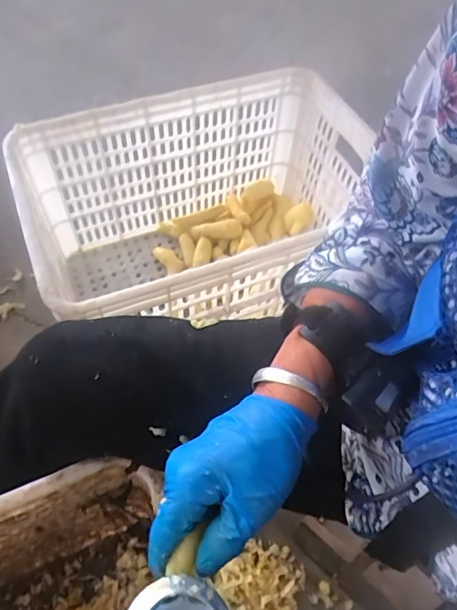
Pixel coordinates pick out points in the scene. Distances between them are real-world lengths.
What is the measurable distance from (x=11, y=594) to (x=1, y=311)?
0.44 metres

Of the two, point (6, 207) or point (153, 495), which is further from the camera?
point (6, 207)

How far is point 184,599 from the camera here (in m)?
0.26

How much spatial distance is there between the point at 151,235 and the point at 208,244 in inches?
4.80

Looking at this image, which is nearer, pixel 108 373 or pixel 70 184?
pixel 108 373

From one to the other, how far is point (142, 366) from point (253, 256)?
9.51 inches

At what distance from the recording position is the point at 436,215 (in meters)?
0.32

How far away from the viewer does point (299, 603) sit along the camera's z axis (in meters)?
0.61

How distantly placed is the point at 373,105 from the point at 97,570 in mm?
1519

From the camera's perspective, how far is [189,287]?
0.57 meters

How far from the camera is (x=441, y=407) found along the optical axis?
267 mm

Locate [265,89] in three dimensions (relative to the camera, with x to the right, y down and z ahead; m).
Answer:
(0.063, -0.372, 0.811)

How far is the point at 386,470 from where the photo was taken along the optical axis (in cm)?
34.7

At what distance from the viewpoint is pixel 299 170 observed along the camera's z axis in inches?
37.15

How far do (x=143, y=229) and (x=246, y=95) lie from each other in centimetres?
31.7

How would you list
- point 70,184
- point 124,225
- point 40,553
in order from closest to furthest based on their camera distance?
point 40,553 < point 70,184 < point 124,225

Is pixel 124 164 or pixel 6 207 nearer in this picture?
pixel 124 164

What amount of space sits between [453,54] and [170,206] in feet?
2.35

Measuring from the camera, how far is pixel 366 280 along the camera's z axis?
0.34 metres

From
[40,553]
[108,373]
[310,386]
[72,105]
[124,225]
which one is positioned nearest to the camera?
[310,386]

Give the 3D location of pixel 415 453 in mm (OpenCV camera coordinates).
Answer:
(109, 86, 273)

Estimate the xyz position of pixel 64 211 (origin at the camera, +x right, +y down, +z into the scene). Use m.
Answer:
(-0.293, -0.168, 0.830)

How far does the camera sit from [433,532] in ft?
1.01
